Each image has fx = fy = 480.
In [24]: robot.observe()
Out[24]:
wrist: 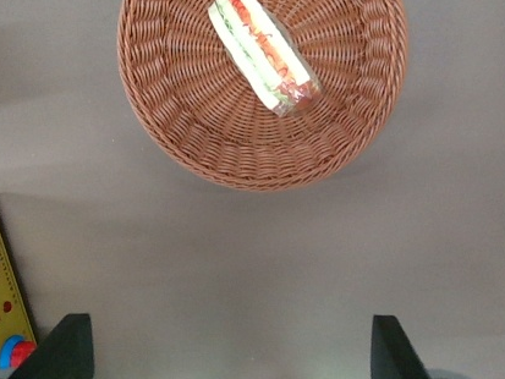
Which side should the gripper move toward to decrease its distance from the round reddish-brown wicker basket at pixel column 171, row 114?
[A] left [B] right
A
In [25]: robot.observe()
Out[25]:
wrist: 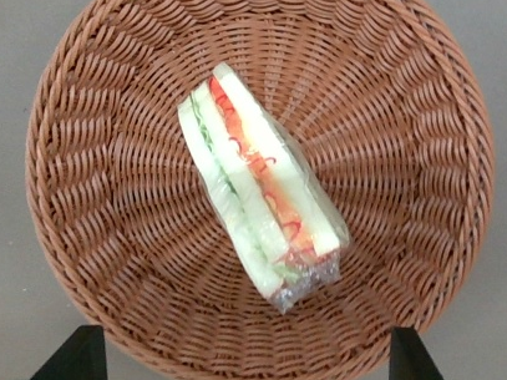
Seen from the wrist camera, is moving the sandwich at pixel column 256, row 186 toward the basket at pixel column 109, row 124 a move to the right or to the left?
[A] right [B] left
B
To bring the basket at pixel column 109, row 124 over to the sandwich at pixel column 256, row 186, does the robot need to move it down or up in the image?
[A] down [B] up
A
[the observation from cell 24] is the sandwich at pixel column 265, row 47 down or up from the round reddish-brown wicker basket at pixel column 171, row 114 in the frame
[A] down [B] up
B
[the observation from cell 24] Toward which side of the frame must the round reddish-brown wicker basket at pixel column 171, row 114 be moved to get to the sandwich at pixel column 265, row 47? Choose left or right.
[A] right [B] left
A
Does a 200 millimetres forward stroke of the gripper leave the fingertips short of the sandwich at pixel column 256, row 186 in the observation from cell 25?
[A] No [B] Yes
A
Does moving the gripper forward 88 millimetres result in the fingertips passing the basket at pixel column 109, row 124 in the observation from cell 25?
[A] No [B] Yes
A
